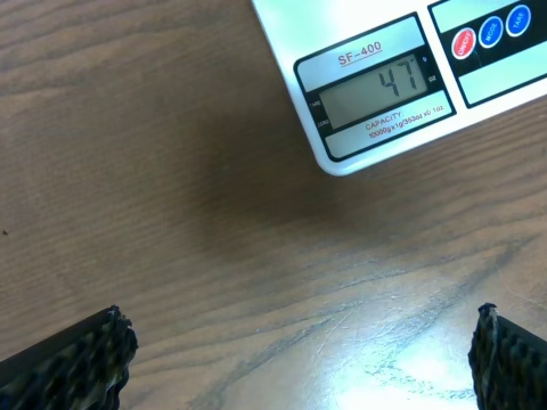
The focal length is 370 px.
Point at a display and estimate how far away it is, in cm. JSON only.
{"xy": [384, 87], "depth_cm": 18.4}
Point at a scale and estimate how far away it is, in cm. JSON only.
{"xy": [405, 68], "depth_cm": 18.4}
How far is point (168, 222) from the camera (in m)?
0.203
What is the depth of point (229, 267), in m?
0.199
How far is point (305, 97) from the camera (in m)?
0.186
